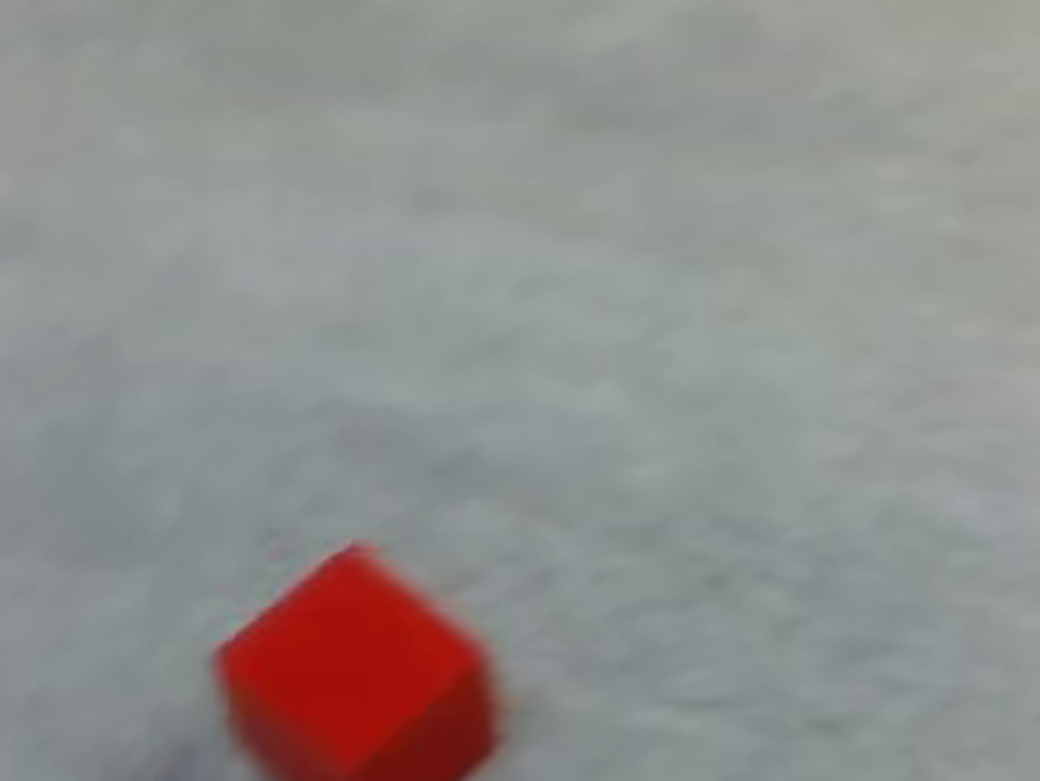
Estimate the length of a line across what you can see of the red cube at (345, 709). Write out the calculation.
Real size ≈ 4.8 cm
Edge pixels: (277, 778), (441, 614)
Apparent size = √((441 - 277)² + (778 - 614)²) = 232 px
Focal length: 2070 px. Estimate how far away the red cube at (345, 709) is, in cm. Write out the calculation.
Distance = focal length × real size / apparent size = 2070 × 4.8 / 232 = 42.8 cm
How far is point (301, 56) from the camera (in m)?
0.55
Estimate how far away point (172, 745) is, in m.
0.44
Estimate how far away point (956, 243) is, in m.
0.51
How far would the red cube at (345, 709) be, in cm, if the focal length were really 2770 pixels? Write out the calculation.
Distance = focal length × real size / apparent size = 2770 × 4.8 / 232 = 57.3 cm
